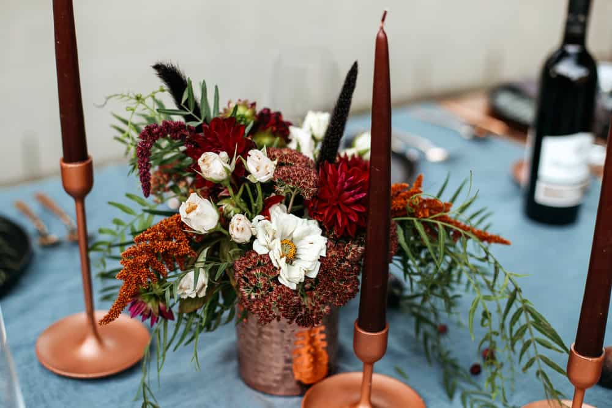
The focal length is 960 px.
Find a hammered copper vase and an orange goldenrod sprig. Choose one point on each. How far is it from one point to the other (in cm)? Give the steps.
Hammered copper vase: pixel (278, 353), depth ~ 81.0 cm
Orange goldenrod sprig: pixel (432, 210), depth ~ 80.4 cm
Difference in the image plane ~ 17.7 cm
Depth difference = 81.0 - 80.4 = 0.6 cm
Straight-line distance = sqrt(difference in the image plane**2 + depth difference**2) = sqrt(17.7**2 + 0.6**2) = 17.7 cm
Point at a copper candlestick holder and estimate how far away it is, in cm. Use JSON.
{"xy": [84, 330], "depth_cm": 90.9}
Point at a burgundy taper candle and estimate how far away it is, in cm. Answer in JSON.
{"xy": [377, 197], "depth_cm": 68.5}
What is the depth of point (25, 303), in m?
0.967
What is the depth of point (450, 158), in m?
1.329
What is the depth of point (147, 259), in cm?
72.0
